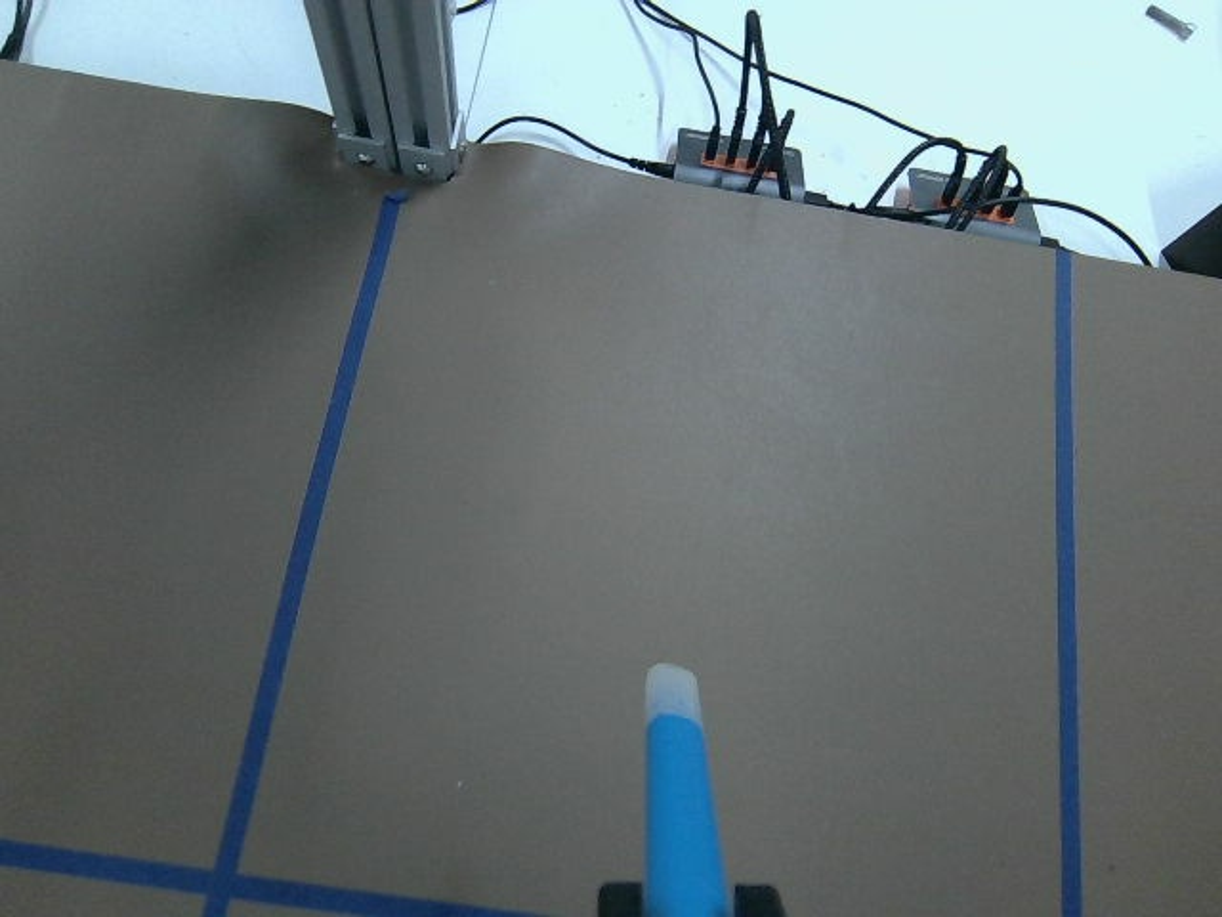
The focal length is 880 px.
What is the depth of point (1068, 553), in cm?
47.9
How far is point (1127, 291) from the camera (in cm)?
53.7
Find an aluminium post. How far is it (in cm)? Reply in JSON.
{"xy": [392, 86], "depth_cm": 45.2}
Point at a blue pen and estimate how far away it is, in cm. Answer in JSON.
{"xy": [676, 801], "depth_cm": 17.2}
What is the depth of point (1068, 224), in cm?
66.5
